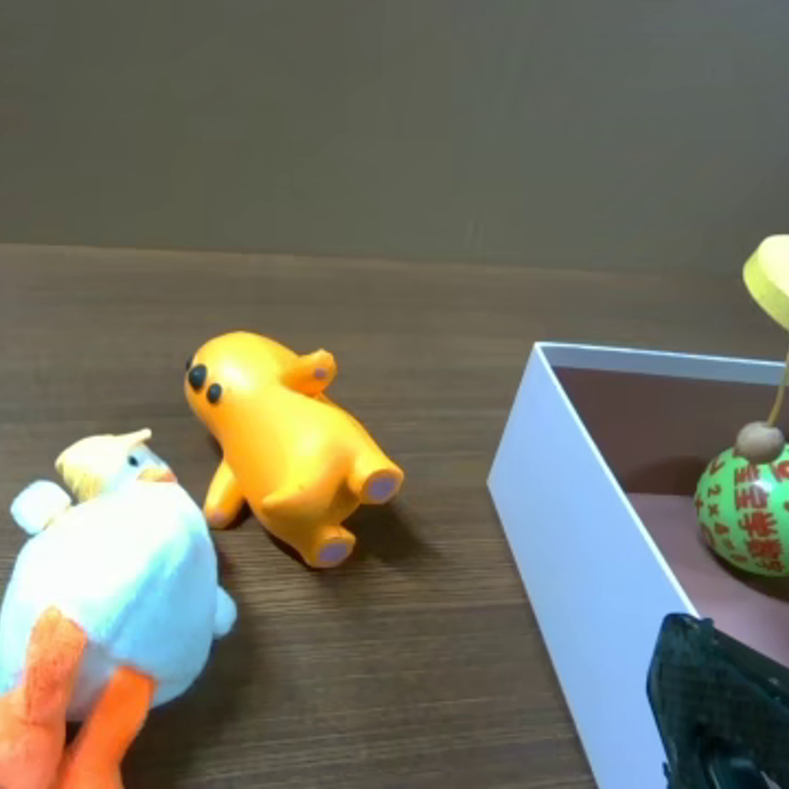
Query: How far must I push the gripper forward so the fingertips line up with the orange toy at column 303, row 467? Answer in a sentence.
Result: It's 190mm.
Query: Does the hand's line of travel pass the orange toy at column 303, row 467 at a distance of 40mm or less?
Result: Nope.
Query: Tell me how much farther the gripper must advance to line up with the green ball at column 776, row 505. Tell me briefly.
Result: Around 197mm forward.
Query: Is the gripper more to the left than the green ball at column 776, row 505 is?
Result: Yep.
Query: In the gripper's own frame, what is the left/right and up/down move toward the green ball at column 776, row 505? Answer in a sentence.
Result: Aligning the claw with the green ball at column 776, row 505 in the gripper's frame takes 212mm right and 114mm down.
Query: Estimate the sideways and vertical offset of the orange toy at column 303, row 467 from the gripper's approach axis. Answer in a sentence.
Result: It's 4mm left and 90mm down in the gripper's frame.
